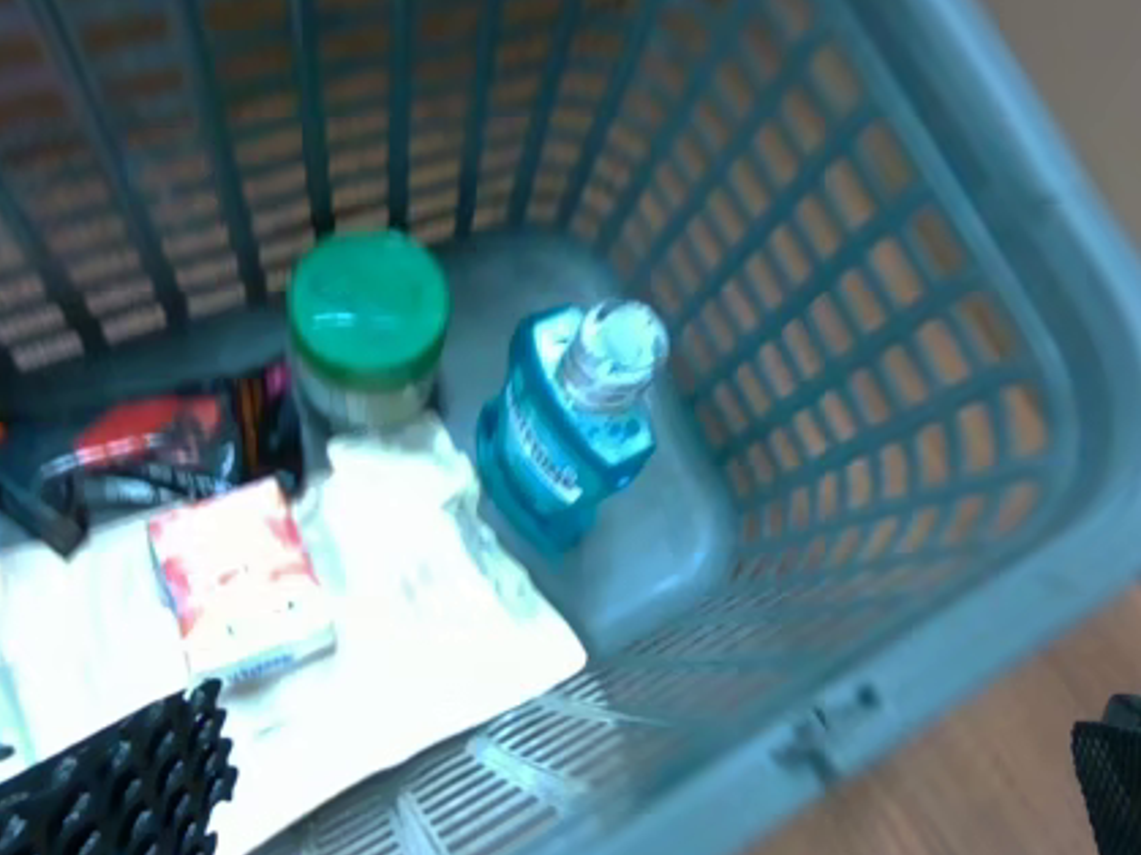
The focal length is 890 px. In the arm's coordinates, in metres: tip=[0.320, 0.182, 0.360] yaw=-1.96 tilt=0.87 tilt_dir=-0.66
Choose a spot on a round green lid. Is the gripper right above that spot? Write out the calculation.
Round green lid: at (368, 298)
Going straight down, the gripper lands at: (427, 770)
Gap right in the picture ≈ -0.046 m
Gap up in the picture ≈ 0.183 m
Picture right, in the arm's axes = (cos(yaw), sin(yaw)) = (cos(-1.96), sin(-1.96)) = (-0.379, -0.925)
Picture up, in the arm's axes = (-sin(yaw), cos(yaw)) = (0.925, -0.379)
Move = gap right * picture right + gap up * picture up = -0.046 * (-0.379, -0.925) + 0.183 * (0.925, -0.379) = (0.187, -0.027) m
Goal = tip + move = (0.320, 0.182) + (0.187, -0.027) = (0.507, 0.155) m
Length of the move = sqrt(0.187^2 + (-0.027)^2) = 0.189 m
Lined up (within 0.02 m)? 0.189 >= 0.02, so no
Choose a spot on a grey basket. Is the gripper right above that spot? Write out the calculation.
Grey basket: at (91, 121)
Going straight down, the gripper lands at: (427, 770)
Gap right in the picture ≈ -0.138 m
Gap up in the picture ≈ 0.196 m
Picture right, in the arm's axes = (cos(yaw), sin(yaw)) = (cos(-1.96), sin(-1.96)) = (-0.379, -0.925)
Picture up, in the arm's axes = (-sin(yaw), cos(yaw)) = (0.925, -0.379)
Move = gap right * picture right + gap up * picture up = -0.138 * (-0.379, -0.925) + 0.196 * (0.925, -0.379) = (0.234, 0.053) m
Goal = tip + move = (0.320, 0.182) + (0.234, 0.053) = (0.554, 0.235) m
Length of the move = sqrt(0.234^2 + 0.053^2) = 0.240 m
Lined up (within 0.02 m)? 0.240 >= 0.02, so no
